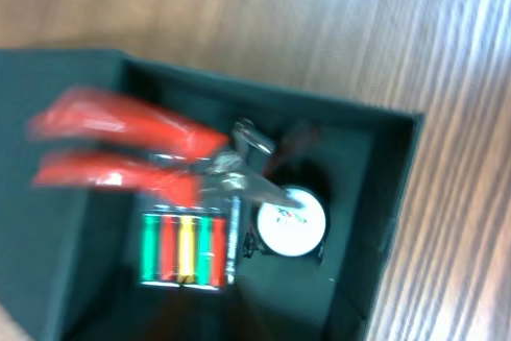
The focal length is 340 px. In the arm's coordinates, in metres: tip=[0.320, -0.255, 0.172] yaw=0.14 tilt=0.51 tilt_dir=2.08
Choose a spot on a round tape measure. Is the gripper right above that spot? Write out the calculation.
Round tape measure: at (291, 226)
Going straight down, the gripper lands at: (253, 218)
Gap right in the picture ≈ 0.028 m
Gap up in the picture ≈ -0.001 m
Picture right, in the arm's axes = (cos(yaw), sin(yaw)) = (cos(0.14), sin(0.14)) = (0.990, 0.140)
Picture up, in the arm's axes = (-sin(yaw), cos(yaw)) = (-0.140, 0.990)
Move = gap right · picture right + gap up · picture up = 0.028 · (0.990, 0.140) + (-0.001) · (-0.140, 0.990) = (0.028, 0.003) m
Goal = tip + move = (0.320, -0.255) + (0.028, 0.003) = (0.348, -0.252) m
Distance to move = √(0.028² + 0.003²) = 0.028 m
Lined up (within 0.02 m)? 0.028 ≥ 0.02, so no
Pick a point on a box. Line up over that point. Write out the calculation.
Box: at (39, 241)
Going straight down, the gripper lands at: (253, 218)
Gap right in the picture ≈ -0.143 m
Gap up in the picture ≈ -0.014 m
Picture right, in the arm's axes = (cos(yaw), sin(yaw)) = (cos(0.14), sin(0.14)) = (0.990, 0.140)
Picture up, in the arm's axes = (-sin(yaw), cos(yaw)) = (-0.140, 0.990)
Move = gap right · picture right + gap up · picture up = -0.143 · (0.990, 0.140) + (-0.014) · (-0.140, 0.990) = (-0.140, -0.034) m
Goal = tip + move = (0.320, -0.255) + (-0.140, -0.034) = (0.180, -0.289) m
Distance to move = √((-0.140)² + (-0.034)²) = 0.144 m
Lined up before moving (within 0.02 m)? 0.144 ≥ 0.02, so no
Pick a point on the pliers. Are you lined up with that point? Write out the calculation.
Pliers: at (94, 114)
Going straight down, the gripper lands at: (253, 218)
Gap right in the picture ≈ -0.069 m
Gap up in the picture ≈ 0.062 m
Picture right, in the arm's axes = (cos(yaw), sin(yaw)) = (cos(0.14), sin(0.14)) = (0.990, 0.140)
Picture up, in the arm's axes = (-sin(yaw), cos(yaw)) = (-0.140, 0.990)
Move = gap right · picture right + gap up · picture up = -0.069 · (0.990, 0.140) + 0.062 · (-0.140, 0.990) = (-0.077, 0.052) m
Goal = tip + move = (0.320, -0.255) + (-0.077, 0.052) = (0.243, -0.203) m
Distance to move = √((-0.077)² + 0.052²) = 0.093 m
Lined up (within 0.02 m)? 0.093 ≥ 0.02, so no
